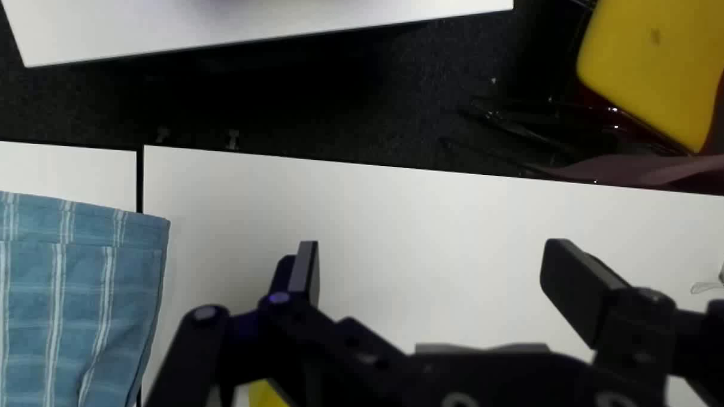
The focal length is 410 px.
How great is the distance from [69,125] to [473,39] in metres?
1.30

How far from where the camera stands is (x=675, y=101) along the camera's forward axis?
105.7 cm

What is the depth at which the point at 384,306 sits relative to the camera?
64.4 centimetres

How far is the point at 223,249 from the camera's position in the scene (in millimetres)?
552

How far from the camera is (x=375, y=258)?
0.62 metres

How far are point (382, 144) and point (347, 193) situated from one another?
0.86 m

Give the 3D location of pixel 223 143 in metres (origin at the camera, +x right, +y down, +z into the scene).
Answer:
(-0.437, -0.190, 1.279)

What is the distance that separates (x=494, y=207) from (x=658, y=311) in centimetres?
56.5

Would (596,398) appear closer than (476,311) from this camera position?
Yes

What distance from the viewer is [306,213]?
0.57 metres

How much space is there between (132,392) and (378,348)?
23.81 inches

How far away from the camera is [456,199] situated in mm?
632

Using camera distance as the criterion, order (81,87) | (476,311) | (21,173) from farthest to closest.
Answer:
(81,87) > (476,311) > (21,173)

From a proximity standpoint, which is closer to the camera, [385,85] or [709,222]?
[709,222]

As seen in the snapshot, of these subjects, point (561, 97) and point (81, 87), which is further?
point (561, 97)

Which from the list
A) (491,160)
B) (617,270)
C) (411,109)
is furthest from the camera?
(491,160)

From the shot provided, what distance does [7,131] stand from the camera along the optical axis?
3.691 feet

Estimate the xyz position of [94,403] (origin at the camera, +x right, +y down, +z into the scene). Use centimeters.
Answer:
(-35.4, 26.5, 53.1)

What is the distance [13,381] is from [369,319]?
475 millimetres

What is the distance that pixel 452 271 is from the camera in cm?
66.4

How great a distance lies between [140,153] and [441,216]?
425mm

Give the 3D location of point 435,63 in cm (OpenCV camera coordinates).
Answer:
(25.0, -47.6, 140.5)

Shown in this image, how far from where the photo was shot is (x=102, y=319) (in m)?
0.52
